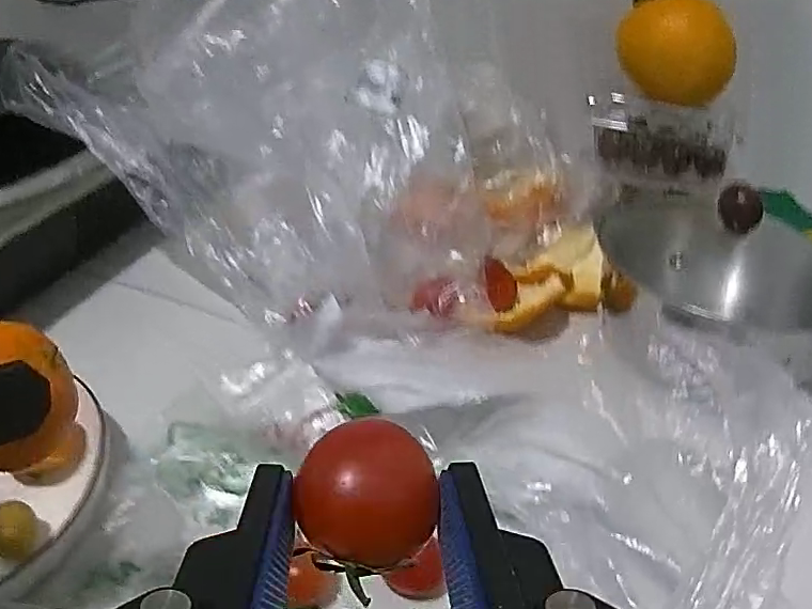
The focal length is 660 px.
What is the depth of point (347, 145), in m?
0.375
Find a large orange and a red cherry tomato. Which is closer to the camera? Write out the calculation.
Large orange: pixel (672, 41), depth ~ 41.5 cm
Red cherry tomato: pixel (363, 495), depth ~ 11.3 cm
Depths: 11.3 < 41.5
Answer: red cherry tomato
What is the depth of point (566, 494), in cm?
25.4
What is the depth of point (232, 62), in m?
0.344
